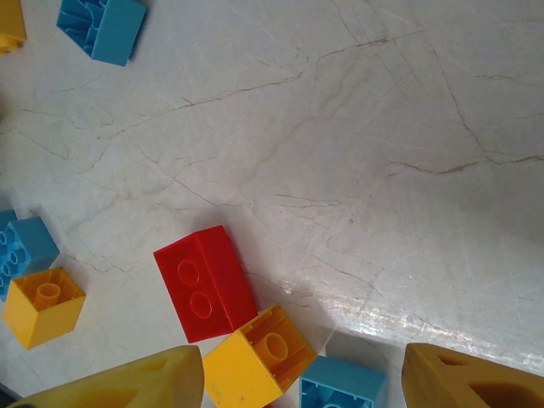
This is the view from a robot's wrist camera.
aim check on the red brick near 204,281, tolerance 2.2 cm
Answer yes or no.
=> No.
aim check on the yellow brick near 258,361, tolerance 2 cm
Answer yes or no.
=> No.
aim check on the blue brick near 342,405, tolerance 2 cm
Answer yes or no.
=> No.
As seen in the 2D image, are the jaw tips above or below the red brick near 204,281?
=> Below.
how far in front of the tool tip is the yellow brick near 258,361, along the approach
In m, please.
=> 0.041 m.
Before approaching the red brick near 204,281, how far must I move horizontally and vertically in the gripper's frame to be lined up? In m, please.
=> 0.043 m to the left, then 0.025 m down.
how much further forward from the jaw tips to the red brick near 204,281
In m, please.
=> 0.072 m.
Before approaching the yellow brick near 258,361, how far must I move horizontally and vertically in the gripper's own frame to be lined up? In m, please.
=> 0.017 m to the left, then 0.042 m down.
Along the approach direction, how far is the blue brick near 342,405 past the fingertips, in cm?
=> 3.1 cm.
